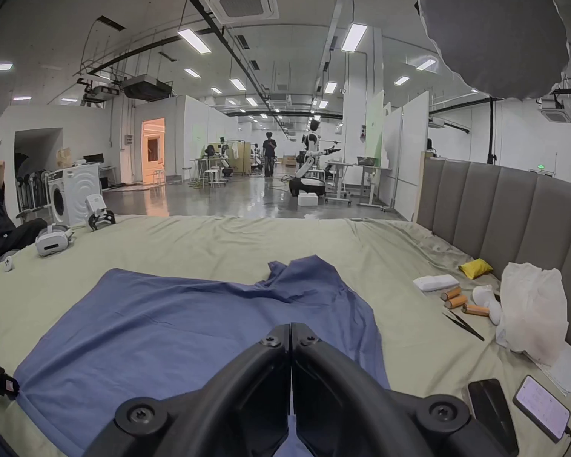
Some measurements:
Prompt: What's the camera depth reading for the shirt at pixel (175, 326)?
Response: That's 342 mm.

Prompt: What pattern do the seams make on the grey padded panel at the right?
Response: Vertical panels

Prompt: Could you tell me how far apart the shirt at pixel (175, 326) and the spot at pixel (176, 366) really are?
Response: The distance is about 96 mm.

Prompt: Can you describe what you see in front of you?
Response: Your black gripper is over a bed-like surface with a spread-out cloth and assorted small items, in a large workshop-like room with equipment and people in the background.

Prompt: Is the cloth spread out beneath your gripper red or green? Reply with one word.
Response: Blue

